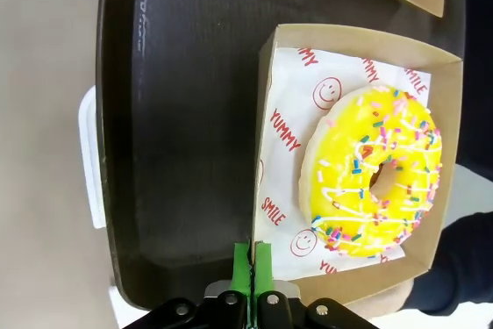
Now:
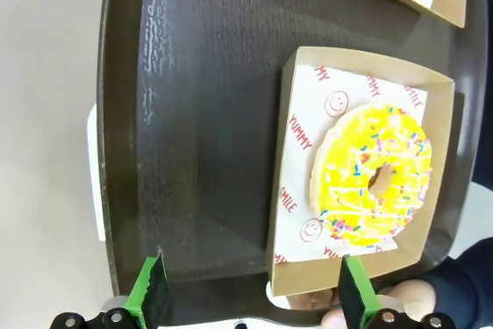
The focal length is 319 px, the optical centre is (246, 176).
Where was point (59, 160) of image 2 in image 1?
[50, 153]
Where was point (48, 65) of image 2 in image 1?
[36, 59]
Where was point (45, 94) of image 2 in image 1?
[34, 88]
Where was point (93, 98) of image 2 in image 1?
[82, 90]
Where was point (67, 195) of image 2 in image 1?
[59, 186]
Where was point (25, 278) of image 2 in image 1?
[21, 271]
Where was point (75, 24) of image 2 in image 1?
[62, 17]
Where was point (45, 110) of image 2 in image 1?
[34, 104]
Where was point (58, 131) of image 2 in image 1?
[48, 124]
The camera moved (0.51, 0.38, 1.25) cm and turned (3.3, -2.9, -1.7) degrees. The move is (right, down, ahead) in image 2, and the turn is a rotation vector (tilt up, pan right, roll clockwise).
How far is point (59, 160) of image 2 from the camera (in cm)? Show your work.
Same point in image 1: (50, 153)
Lens distortion: too large to triangulate
Depth by eye ≈ 34.7 cm
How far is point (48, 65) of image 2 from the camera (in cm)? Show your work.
Same point in image 1: (36, 59)
Lens distortion: too large to triangulate
Depth by eye ≈ 31.1 cm
